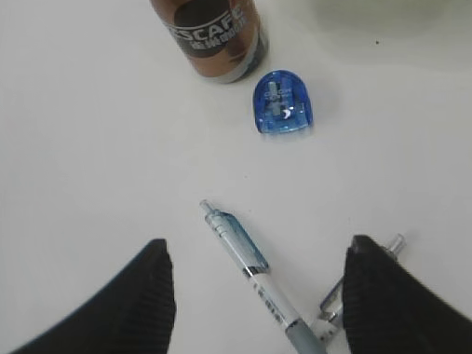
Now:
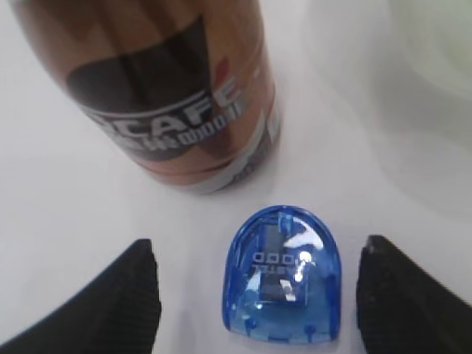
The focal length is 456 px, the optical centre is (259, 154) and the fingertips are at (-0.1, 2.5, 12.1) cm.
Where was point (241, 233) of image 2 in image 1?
[257, 89]
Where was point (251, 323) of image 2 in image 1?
[270, 127]
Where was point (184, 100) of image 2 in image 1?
[220, 15]
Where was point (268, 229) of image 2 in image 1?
[270, 84]
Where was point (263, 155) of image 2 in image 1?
[261, 55]
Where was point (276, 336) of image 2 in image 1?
[283, 131]
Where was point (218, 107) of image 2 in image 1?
[234, 19]
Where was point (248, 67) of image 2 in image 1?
[243, 0]
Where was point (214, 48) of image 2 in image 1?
out of view
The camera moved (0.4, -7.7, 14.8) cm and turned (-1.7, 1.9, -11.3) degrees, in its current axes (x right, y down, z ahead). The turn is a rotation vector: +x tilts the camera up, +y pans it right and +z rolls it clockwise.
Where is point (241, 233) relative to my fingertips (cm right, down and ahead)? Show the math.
Match in image 1: (257, 89)
Lens distortion: small
Corrected for the turn = (257, 89) rotated by (1.7, -1.9, 11.3) degrees = (256, 75)
Disparity in y = 75 - 233 = -158 px
Pixels from centre = 75 - 154 = -79 px
Depth = (focal length · move down - pixels from centre · move ahead) / disparity = (456 · (-7.7) - (-79) · 14.8) / (-158) = (-3511.2 - (-1169.2)) / (-158) = -2342 / (-158) = 14.8 cm
Right of the camera = (x - centre x) · depth / focal length = (241 - 259) · 14.8 / 456 = -0.6 cm
Down from the camera = (y - centre y) · depth / focal length = (233 - 154) · 14.8 / 456 = 2.6 cm
Offset = (right, down, depth) - fingertips = (-0.6, 2.6, 14.8) - (-0.1, 2.5, 12.1) = (-0.5, 0.1, 2.7) cm
Between the fingers? no
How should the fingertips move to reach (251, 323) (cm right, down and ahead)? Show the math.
Match in image 1: (270, 127)
Lens distortion: small
Corrected for the turn = (270, 127) rotated by (1.7, -1.9, 11.3) degrees = (261, 115)
Disparity in y = 115 - 323 = -208 px
Pixels from centre = 115 - 154 = -39 px
Depth = (focal length · move down - pixels from centre · move ahead) / disparity = (456 · (-7.7) - (-39) · 14.8) / (-208) = (-3511.2 - (-577.2)) / (-208) = -2934 / (-208) = 14.1 cm
Right of the camera = (x - centre x) · depth / focal length = (251 - 259) · 14.1 / 456 = -0.2 cm
Down from the camera = (y - centre y) · depth / focal length = (323 - 154) · 14.1 / 456 = 5.2 cm
Offset = (right, down, depth) - fingertips = (-0.2, 5.2, 14.1) - (-0.1, 2.5, 12.1) = (-0.1, 2.7, 2.0) cm
Between the fingers? no
